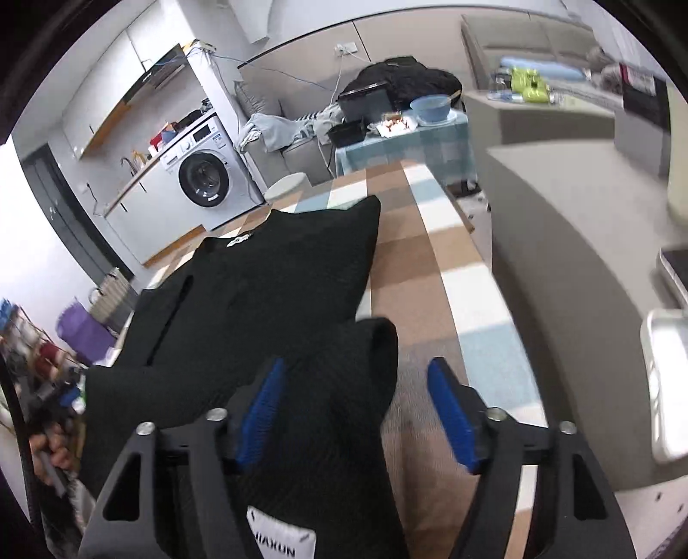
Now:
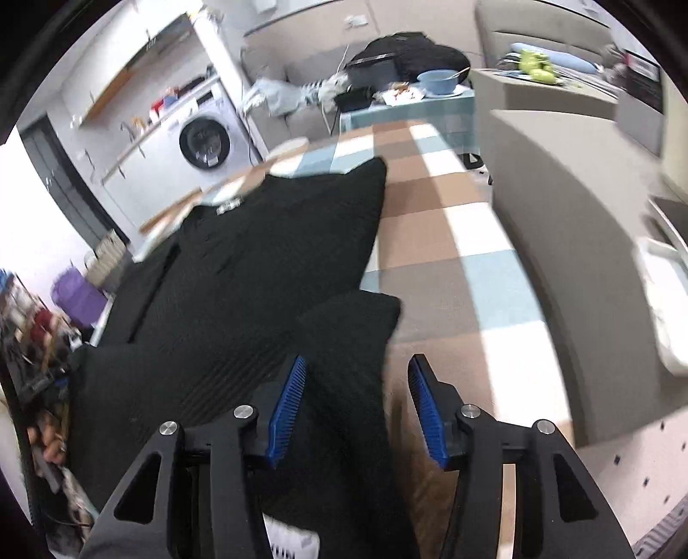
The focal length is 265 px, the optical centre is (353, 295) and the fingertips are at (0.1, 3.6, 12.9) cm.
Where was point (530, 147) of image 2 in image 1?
[525, 189]
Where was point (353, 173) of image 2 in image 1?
[349, 210]
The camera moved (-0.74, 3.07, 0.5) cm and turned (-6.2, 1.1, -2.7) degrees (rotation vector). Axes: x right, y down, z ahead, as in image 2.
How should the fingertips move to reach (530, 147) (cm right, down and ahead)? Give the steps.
Same point in image 1: (525, 189)
Lens distortion: too large to triangulate
Depth ~ 18.8 cm
Right of the camera ~ 17.6 cm
Down from the camera ~ -14.7 cm
From the fingertips = (right, down, depth) - fingertips = (17.6, -14.7, 18.8) - (0.1, 3.6, 12.9) = (17.5, -18.3, 5.9) cm
Would the fingertips close on that exact spot? no
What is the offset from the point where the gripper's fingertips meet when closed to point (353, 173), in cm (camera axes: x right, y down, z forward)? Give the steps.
Same point in image 1: (349, 210)
Lens distortion: too large to triangulate
Depth ~ 29.7 cm
Right of the camera ~ 0.0 cm
Down from the camera ~ -14.8 cm
From the fingertips = (right, down, depth) - fingertips = (0.0, -14.8, 29.7) - (0.1, 3.6, 12.9) = (-0.1, -18.4, 16.8) cm
Would the fingertips close on that exact spot? no
